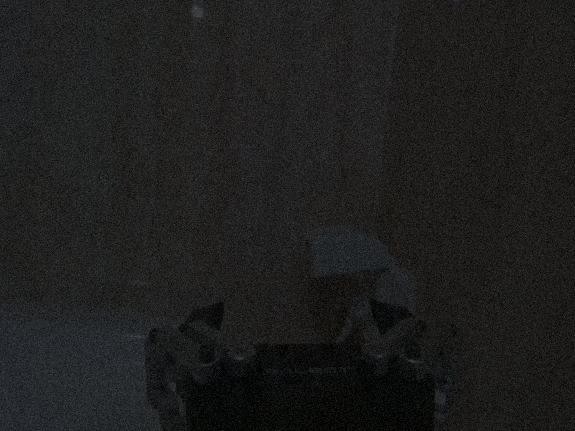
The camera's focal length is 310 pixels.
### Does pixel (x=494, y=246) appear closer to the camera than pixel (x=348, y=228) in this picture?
Yes.

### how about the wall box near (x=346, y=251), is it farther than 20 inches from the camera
No.

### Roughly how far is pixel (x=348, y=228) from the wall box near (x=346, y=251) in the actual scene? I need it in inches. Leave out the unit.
2.5

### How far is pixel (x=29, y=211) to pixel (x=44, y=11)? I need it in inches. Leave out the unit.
9.1

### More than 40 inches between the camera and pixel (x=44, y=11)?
No.

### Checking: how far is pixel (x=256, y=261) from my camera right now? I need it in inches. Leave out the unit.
19.9

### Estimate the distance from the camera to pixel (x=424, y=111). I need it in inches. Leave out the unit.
17.7

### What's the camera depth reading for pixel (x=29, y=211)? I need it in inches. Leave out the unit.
18.5

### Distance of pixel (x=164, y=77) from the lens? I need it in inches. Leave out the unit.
19.4

